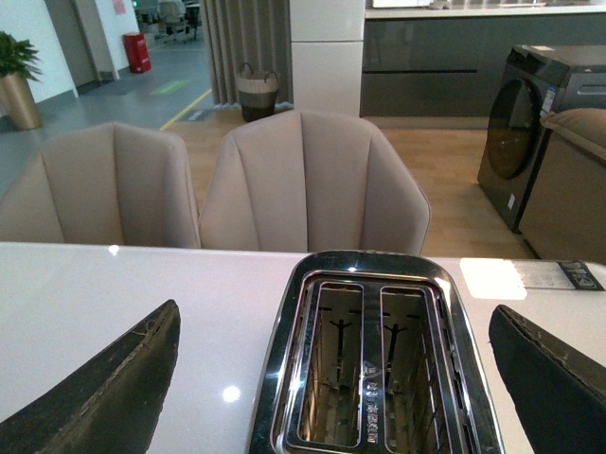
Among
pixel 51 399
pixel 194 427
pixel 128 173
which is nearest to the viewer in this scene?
pixel 51 399

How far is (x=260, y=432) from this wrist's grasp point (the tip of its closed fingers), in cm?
16.3

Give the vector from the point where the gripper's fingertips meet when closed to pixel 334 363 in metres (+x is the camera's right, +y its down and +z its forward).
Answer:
(0.026, 0.118, 0.297)

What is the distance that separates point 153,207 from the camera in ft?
2.673

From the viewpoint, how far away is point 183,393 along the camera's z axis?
1.531ft

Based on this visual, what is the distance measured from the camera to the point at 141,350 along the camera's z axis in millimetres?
78

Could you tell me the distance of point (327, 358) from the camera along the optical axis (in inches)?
15.61

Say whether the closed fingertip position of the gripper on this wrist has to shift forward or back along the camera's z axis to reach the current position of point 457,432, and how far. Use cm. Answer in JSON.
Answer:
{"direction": "forward", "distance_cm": 12.5}

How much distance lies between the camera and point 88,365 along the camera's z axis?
0.239 feet

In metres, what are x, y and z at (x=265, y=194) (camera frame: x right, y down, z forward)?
(-0.084, -0.083, 0.856)

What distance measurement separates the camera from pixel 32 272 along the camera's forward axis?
68.0cm

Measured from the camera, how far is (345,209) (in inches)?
35.20

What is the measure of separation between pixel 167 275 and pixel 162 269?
2.4 cm

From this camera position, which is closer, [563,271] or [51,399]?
[51,399]

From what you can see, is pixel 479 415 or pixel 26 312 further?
pixel 26 312

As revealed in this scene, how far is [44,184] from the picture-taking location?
833mm

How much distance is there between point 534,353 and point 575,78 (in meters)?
2.042

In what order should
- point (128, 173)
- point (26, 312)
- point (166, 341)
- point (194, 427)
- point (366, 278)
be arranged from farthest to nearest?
point (128, 173) > point (26, 312) > point (194, 427) > point (366, 278) > point (166, 341)

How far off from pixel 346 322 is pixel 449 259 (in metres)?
0.382

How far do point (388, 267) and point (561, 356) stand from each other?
27.4 cm

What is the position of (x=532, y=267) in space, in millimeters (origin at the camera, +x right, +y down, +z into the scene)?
(399, 63, 650)

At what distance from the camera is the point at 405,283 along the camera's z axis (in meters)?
0.336

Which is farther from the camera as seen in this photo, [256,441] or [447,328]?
[447,328]

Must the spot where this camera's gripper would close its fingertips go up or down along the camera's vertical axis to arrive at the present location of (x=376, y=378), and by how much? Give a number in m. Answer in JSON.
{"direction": "down", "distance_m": 0.077}

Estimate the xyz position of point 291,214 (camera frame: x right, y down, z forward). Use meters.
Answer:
(-0.027, -0.040, 0.890)

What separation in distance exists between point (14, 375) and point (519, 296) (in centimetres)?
73.8

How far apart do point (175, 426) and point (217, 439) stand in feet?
0.177
